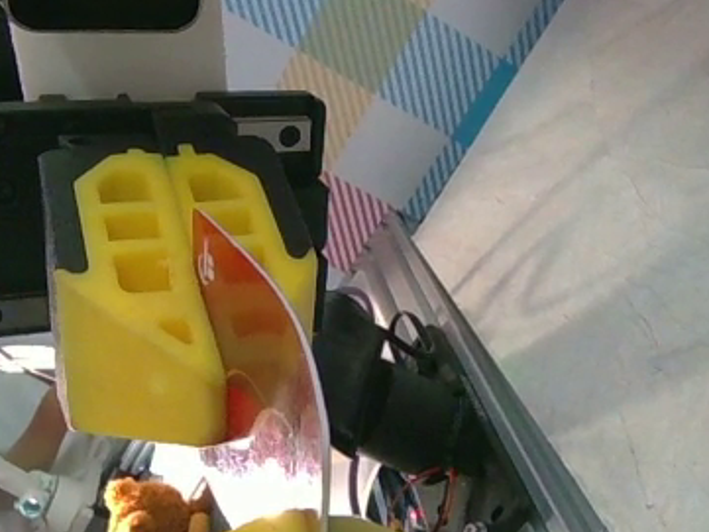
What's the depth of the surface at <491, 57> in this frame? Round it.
Around 0.73 m.
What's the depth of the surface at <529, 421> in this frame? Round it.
Around 0.45 m.
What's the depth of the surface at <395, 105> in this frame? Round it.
Around 0.74 m.
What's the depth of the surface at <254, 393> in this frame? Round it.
Around 0.12 m.
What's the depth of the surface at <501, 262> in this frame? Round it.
Around 0.56 m.
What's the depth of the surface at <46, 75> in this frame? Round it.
Around 0.18 m.
